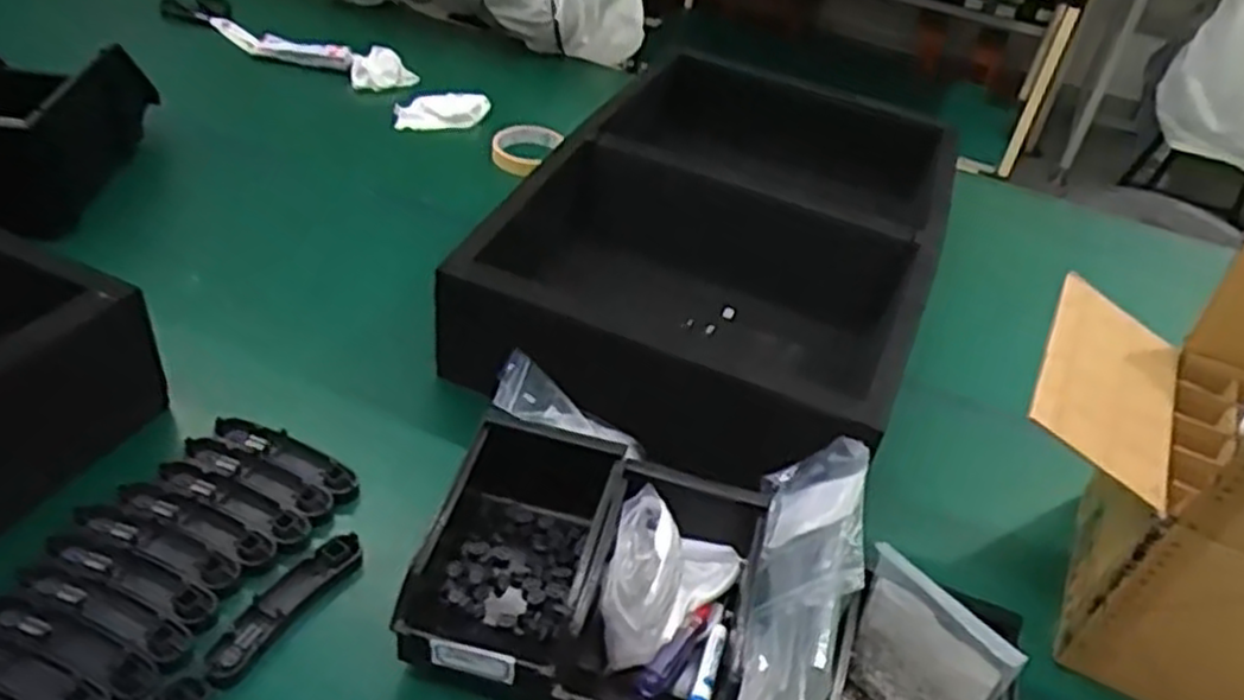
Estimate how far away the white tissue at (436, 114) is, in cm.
110.4
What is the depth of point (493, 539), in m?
0.564
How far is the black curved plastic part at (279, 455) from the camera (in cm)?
67.4
